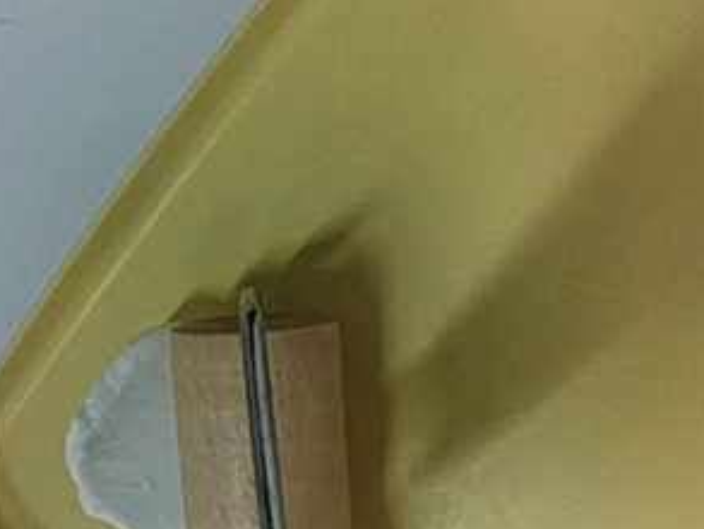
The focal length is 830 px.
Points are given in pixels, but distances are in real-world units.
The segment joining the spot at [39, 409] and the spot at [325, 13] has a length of 0.148 m.
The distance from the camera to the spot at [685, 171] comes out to 0.190 m.
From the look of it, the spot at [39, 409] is 0.245 m from the camera.
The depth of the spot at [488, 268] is 0.204 m.
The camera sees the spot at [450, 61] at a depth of 0.206 m.
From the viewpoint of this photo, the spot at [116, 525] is 0.219 m away.
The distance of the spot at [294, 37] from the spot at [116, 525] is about 0.144 m.
